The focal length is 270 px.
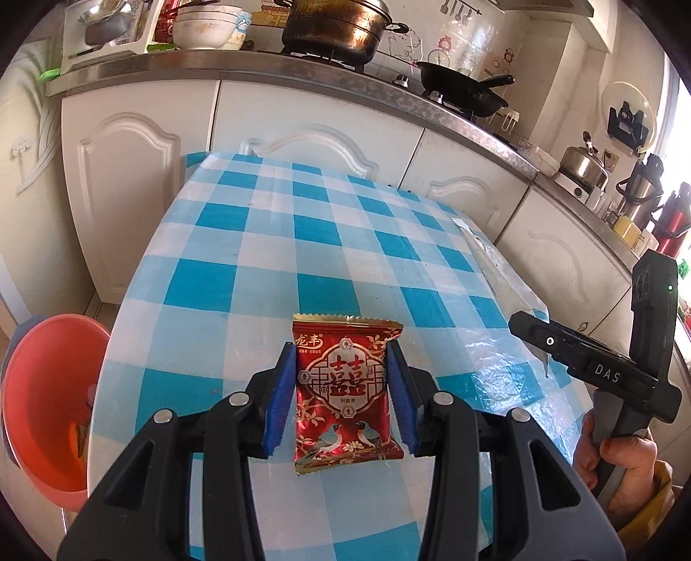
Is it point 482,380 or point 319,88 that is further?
point 319,88

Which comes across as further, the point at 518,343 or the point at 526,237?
the point at 526,237

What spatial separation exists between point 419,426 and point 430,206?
0.550m

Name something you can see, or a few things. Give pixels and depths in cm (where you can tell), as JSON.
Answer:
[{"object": "checked table", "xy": [277, 242], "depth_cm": 27.4}, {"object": "smaller red snack packet", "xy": [346, 389], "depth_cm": 11.2}, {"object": "orange basin", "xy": [48, 401]}]

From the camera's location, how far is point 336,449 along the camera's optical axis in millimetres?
103

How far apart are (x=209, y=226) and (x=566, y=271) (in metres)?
0.765

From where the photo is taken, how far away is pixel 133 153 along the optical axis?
0.360 m

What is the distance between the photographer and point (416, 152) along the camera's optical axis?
507mm

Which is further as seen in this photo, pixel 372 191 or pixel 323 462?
pixel 372 191

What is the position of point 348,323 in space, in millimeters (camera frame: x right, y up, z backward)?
(3, -19, -121)

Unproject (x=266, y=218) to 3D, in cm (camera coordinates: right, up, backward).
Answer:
(-9.0, 7.6, -30.2)

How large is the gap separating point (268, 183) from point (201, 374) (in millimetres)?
310

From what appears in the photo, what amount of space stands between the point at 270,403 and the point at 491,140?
2.139ft

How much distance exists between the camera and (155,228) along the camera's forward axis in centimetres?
49.3

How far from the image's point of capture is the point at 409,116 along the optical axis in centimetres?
44.2

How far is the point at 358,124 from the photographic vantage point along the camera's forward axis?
44.6 cm

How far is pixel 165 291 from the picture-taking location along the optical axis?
18.1cm

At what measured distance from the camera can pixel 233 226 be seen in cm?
27.0
